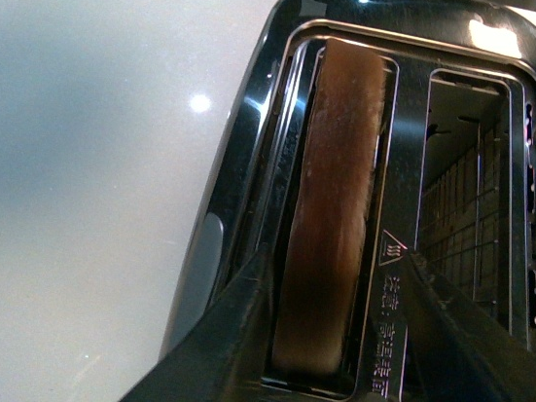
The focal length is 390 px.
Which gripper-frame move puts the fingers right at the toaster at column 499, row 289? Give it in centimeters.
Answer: right 6.7 centimeters, down 4.5 centimeters and forward 3.2 centimeters
